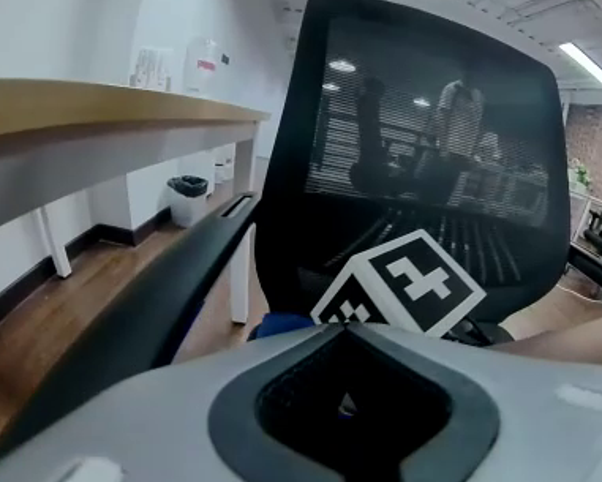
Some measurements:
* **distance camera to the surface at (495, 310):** 0.347 m.
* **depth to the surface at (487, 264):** 0.296 m.
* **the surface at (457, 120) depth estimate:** 0.263 m.
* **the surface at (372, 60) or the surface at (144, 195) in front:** The surface at (372, 60).
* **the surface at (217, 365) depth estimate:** 0.080 m.
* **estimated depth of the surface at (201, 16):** 1.485 m.
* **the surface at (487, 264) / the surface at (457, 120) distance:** 0.222 m.
